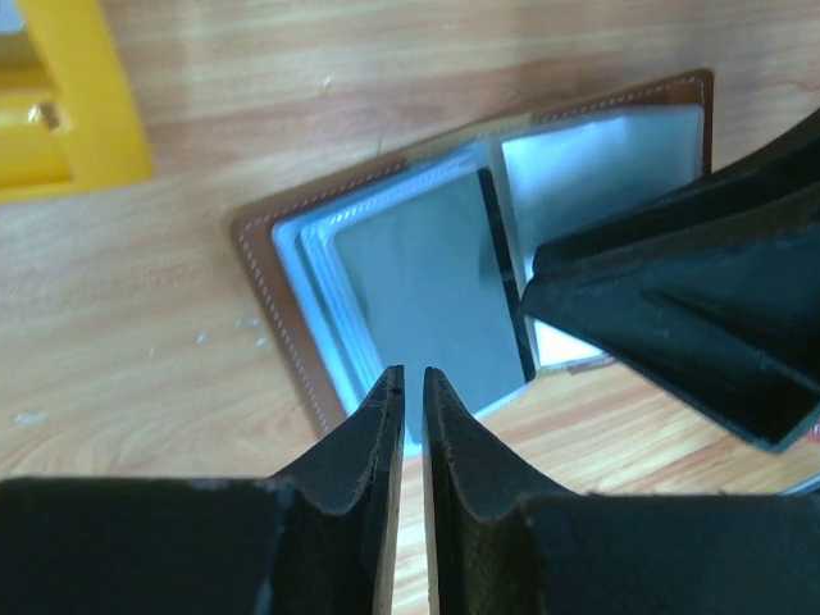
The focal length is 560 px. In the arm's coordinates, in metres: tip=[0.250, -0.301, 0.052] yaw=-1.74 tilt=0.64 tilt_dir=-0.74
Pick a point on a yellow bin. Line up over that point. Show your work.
Yellow bin: pixel (1, 121)
Going straight down, the gripper lands at: (373, 332)
Error right in the image ~ -0.079 m
Error up in the image ~ 0.066 m
Image right, in the arm's axes = (cos(yaw), sin(yaw)) = (cos(-1.74), sin(-1.74)) = (-0.168, -0.986)
Image up, in the arm's axes = (-sin(yaw), cos(yaw)) = (0.986, -0.168)
Move = error right * image right + error up * image up = -0.079 * (-0.168, -0.986) + 0.066 * (0.986, -0.168) = (0.078, 0.067) m
New position = tip + move = (0.250, -0.301) + (0.078, 0.067) = (0.328, -0.234) m
Length of the move = sqrt(0.078**2 + 0.067**2) = 0.103 m
Already lined up (within 0.02 m)? 0.103 >= 0.02, so no
